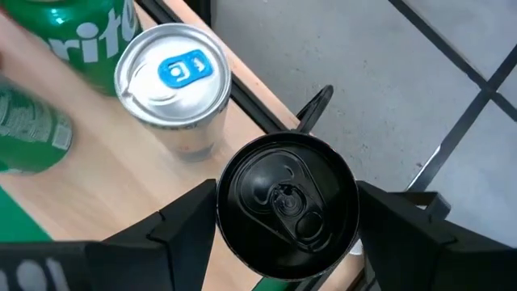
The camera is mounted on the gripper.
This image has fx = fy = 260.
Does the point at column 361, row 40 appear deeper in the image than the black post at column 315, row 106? yep
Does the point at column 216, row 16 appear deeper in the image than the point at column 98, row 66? yep
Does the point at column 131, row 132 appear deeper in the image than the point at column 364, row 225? yep
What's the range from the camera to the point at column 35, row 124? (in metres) 0.176 m
